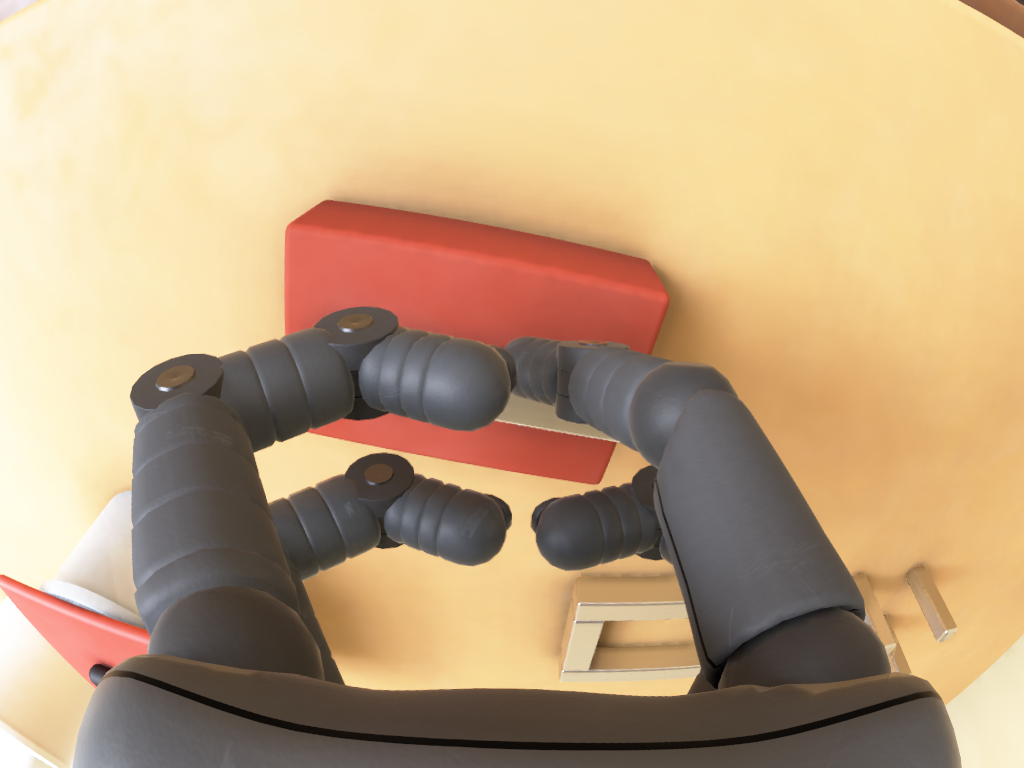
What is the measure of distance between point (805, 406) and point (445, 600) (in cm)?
22.5

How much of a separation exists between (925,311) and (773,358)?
8.1 cm

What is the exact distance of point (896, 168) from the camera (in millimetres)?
154

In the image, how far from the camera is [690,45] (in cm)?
14.0

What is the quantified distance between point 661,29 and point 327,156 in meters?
0.12

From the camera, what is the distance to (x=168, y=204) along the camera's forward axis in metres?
0.17

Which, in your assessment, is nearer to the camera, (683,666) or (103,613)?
(103,613)

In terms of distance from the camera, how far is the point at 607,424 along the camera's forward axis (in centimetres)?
9.5

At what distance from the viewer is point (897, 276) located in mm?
177

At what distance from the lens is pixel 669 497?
2.59 inches

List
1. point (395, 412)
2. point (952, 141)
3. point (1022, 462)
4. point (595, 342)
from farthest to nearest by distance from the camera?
point (1022, 462) → point (952, 141) → point (595, 342) → point (395, 412)

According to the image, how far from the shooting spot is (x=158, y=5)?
0.422 feet

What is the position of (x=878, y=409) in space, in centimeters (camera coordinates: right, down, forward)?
(17.7, 1.2, 21.3)

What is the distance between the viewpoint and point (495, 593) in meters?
0.29

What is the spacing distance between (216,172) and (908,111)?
262mm

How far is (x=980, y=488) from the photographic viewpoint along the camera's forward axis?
0.797 feet

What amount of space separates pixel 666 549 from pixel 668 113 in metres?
0.13

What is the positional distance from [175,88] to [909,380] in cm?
33.8

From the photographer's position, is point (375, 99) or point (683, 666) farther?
point (683, 666)

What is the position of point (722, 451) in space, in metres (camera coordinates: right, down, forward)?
(0.027, 0.009, 0.064)

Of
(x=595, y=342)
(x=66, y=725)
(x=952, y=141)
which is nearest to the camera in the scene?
(x=595, y=342)

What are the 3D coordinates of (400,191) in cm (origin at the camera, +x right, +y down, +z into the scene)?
(-3.8, -6.6, 17.2)
